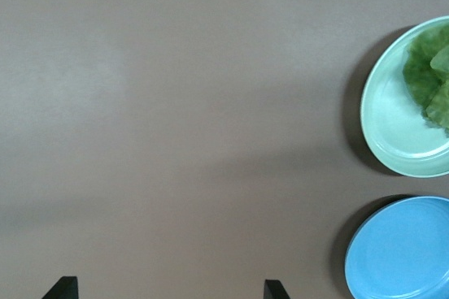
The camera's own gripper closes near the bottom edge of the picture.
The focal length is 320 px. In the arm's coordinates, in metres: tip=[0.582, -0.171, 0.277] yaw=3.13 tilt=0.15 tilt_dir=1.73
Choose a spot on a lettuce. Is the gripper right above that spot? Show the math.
Lettuce: pixel (429, 71)
Spot straight below the gripper: (178, 173)
Offset right in the image ≈ 0.321 m
Offset up in the image ≈ 0.130 m
Image right, in the arm's axes = (cos(yaw), sin(yaw)) = (cos(3.13), sin(3.13)) = (-1.000, 0.012)
Image up, in the arm's axes = (-sin(yaw), cos(yaw)) = (-0.012, -1.000)
Move = offset right × image right + offset up × image up = 0.321 × (-1.000, 0.012) + 0.130 × (-0.012, -1.000) = (-0.323, -0.126) m
Goal = tip + move = (0.582, -0.171) + (-0.323, -0.126) = (0.259, -0.297) m
Distance to move = √((-0.323)² + (-0.126)²) = 0.347 m
Lined up (within 0.02 m)? 0.347 ≥ 0.02, so no
